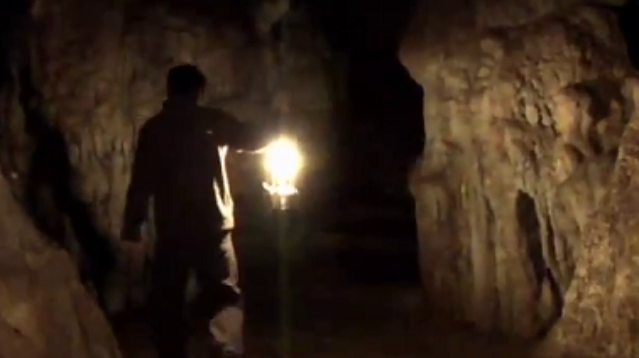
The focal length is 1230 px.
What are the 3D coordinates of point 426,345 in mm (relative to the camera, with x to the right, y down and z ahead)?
(921, 1427, 10555)

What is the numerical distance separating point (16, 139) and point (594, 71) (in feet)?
18.8

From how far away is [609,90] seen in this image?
382 inches

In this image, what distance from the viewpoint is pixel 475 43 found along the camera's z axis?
10.9 meters

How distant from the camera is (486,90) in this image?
1073 centimetres

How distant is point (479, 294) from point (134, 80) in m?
4.43

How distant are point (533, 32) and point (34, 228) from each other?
5.53 meters

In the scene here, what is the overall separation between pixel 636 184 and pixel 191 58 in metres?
6.18

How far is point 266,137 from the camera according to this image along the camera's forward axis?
7.65 m

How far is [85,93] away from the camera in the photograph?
506 inches

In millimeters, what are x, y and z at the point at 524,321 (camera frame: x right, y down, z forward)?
(1753, 1218, 10486)

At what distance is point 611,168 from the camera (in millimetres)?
9457

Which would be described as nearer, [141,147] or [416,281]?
[141,147]

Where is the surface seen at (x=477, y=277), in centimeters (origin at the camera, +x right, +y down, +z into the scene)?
(144, 90, 1115)

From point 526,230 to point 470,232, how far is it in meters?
0.77

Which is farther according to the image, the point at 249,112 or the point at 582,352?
the point at 249,112

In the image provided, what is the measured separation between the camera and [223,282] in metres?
7.45

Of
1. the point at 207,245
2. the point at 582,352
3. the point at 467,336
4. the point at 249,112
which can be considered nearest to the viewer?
the point at 207,245

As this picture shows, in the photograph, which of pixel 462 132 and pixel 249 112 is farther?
pixel 249 112

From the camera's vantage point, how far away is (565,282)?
10074 mm

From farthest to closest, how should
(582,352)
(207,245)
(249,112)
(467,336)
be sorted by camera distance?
(249,112), (467,336), (582,352), (207,245)

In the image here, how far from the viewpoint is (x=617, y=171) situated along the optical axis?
865cm

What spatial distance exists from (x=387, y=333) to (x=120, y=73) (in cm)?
407
